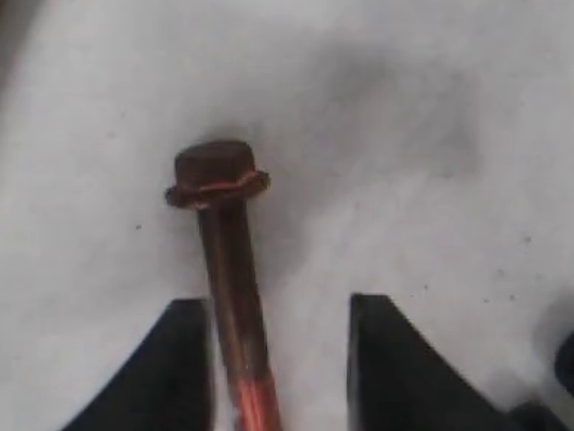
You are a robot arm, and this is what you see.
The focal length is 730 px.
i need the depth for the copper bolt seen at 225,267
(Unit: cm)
14 cm
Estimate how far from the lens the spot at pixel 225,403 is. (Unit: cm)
16 cm
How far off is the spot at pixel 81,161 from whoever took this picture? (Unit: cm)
14 cm
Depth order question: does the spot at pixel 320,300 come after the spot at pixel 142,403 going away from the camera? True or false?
true
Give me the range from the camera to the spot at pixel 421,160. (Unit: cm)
15 cm
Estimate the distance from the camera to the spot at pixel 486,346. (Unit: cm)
16 cm
